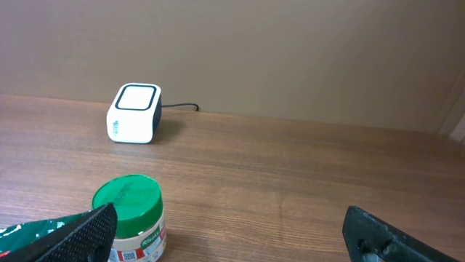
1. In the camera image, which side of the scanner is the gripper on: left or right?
Right
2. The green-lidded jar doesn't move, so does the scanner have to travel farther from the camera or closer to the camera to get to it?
Closer
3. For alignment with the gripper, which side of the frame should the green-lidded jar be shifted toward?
Right
